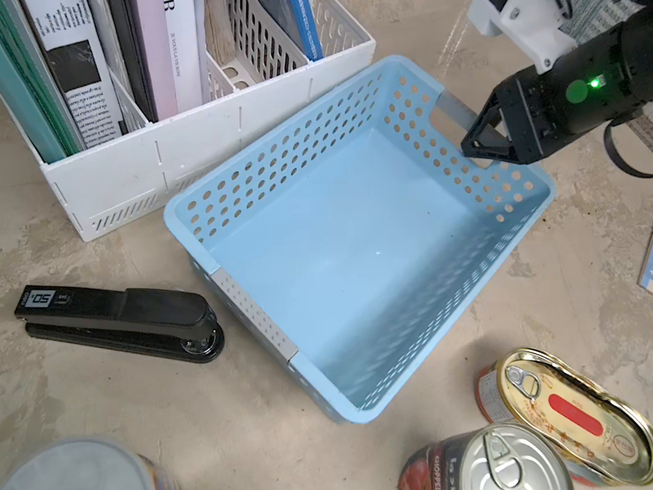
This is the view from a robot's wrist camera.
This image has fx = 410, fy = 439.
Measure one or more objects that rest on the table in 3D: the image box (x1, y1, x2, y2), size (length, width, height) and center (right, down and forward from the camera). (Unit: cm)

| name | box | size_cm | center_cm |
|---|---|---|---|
| black stapler | [15, 285, 224, 363] | [14.6, 3.1, 6.1] | [-15.6, 5.8, 31.4] |

